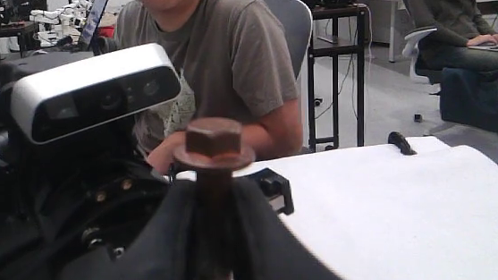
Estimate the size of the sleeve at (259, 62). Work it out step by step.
Physical size ~ 19.3 cm
Endpoints: (247, 5), (270, 111)
Apparent size = sqrt((270 - 247)**2 + (111 - 5)**2) = 108 px
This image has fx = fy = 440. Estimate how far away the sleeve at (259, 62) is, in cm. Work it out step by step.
Distance = focal length * physical size / apparent size = 440 * 19.3 / 108 = 78.6 cm
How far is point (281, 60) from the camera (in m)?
0.79
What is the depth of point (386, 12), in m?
4.24
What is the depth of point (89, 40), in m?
2.17
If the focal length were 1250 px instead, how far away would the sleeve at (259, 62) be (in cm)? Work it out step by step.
Distance = focal length * physical size / apparent size = 1250 * 19.3 / 108 = 223.4 cm
